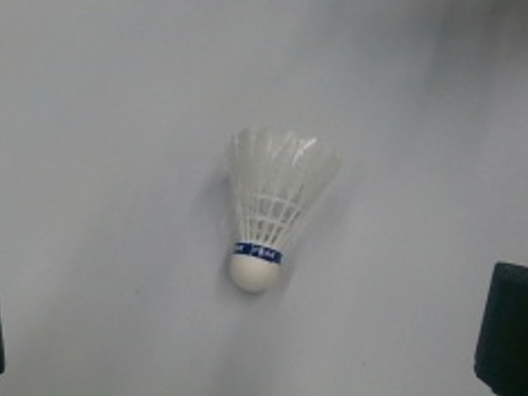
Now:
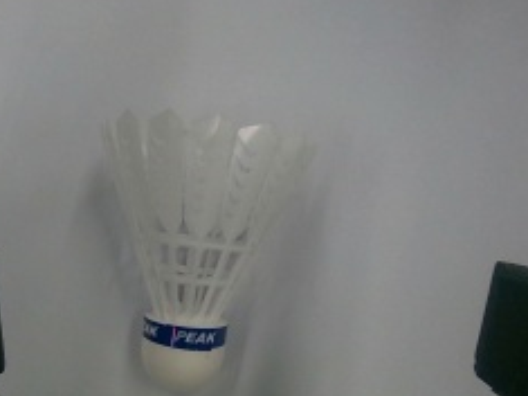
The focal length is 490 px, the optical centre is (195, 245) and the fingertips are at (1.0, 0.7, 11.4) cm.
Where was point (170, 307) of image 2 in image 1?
[251, 234]
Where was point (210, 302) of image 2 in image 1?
[274, 235]
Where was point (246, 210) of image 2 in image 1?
[299, 183]
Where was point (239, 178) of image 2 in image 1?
[298, 164]
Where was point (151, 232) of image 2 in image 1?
[247, 192]
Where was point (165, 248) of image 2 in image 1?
[254, 199]
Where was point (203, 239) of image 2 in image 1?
[275, 195]
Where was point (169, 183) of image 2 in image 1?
[261, 163]
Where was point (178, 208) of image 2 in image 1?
[264, 177]
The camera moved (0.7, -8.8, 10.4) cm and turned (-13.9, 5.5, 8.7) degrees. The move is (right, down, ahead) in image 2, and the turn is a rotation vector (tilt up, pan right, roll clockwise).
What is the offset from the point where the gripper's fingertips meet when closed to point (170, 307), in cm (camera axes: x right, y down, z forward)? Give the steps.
Same point in image 1: (251, 234)
Lens distortion: small
Without the rotation = (251, 234) rotated by (13.9, -5.5, -8.7) degrees = (193, 108)
Shift in y = 108 − 307 = -199 px
Pixels from centre = 108 − 245 = -137 px
Depth = (focal length × move down − pixels from centre × move ahead) / shift = (490 × (-8.8) − (-137) × 10.4) / (-199) = (-4312 − (-1424.8)) / (-199) = -2887.2 / (-199) = 14.5 cm
Right of the camera = (x − centre x) × depth / focal length = (170 − 195) × 14.5 / 490 = -0.7 cm
Down from the camera = (y − centre y) × depth / focal length = (307 − 245) × 14.5 / 490 = 1.8 cm
Offset = (right, down, depth) − fingertips = (-0.7, 1.8, 14.5) − (1.0, 0.7, 11.4) = (-1.7, 1.1, 3.1) cm
If I closed now, would that point be between the fingertips? no
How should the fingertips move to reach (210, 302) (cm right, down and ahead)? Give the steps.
Same point in image 1: (274, 235)
Lens distortion: small
Without the rotation = (274, 235) rotated by (13.9, -5.5, -8.7) degrees = (217, 105)
Shift in y = 105 − 302 = -197 px
Pixels from centre = 105 − 245 = -140 px
Depth = (focal length × move down − pixels from centre × move ahead) / shift = (490 × (-8.8) − (-140) × 10.4) / (-197) = (-4312 − (-1456)) / (-197) = -2856 / (-197) = 14.5 cm
Right of the camera = (x − centre x) × depth / focal length = (210 − 195) × 14.5 / 490 = 0.4 cm
Down from the camera = (y − centre y) × depth / focal length = (302 − 245) × 14.5 / 490 = 1.7 cm
Offset = (right, down, depth) − fingertips = (0.4, 1.7, 14.5) − (1.0, 0.7, 11.4) = (-0.6, 1.0, 3.1) cm
If I closed now, would that point be between the fingertips? no
